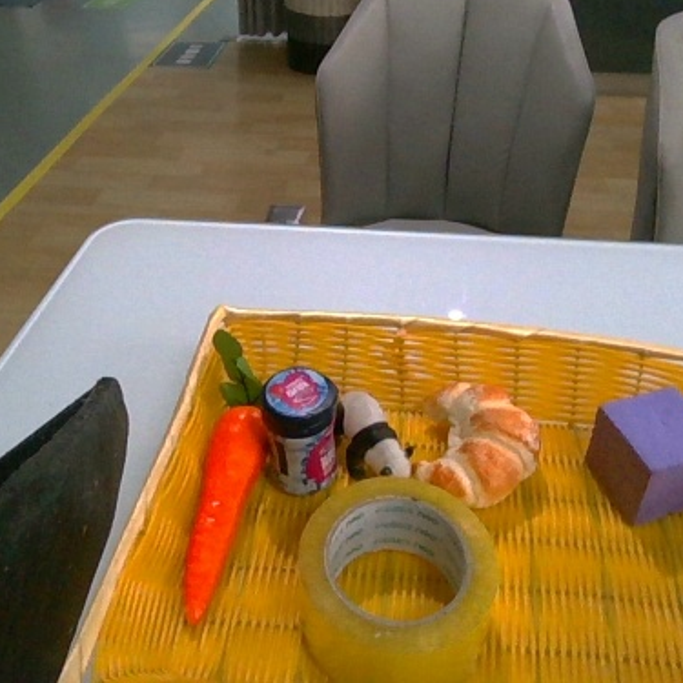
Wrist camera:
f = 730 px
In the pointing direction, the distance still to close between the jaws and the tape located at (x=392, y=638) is 139 mm.
